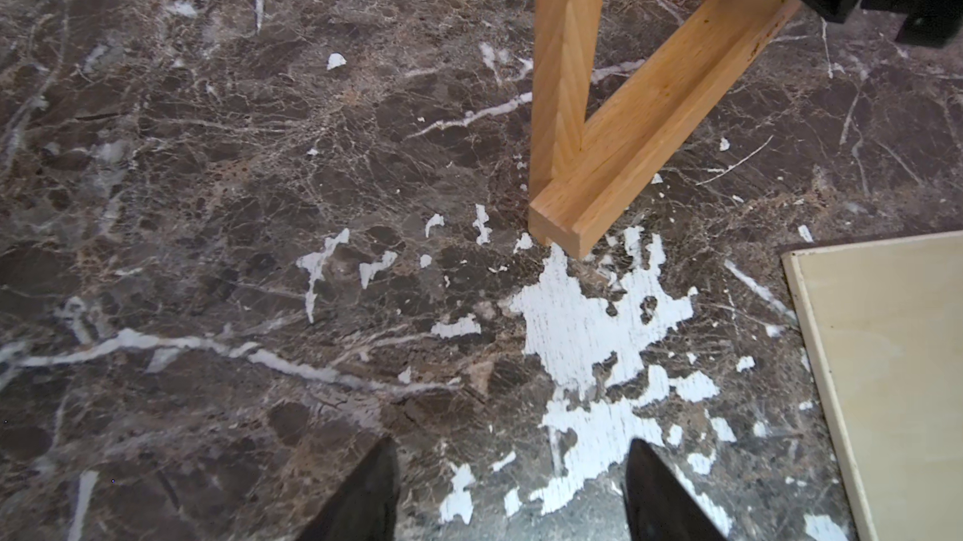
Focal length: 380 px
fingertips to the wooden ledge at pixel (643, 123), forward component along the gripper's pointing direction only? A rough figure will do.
4 in.

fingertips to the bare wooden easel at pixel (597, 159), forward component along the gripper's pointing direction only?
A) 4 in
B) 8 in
A

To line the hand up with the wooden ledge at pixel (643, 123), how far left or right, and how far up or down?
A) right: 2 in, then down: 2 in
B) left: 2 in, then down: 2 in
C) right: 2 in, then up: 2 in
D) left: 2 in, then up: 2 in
C

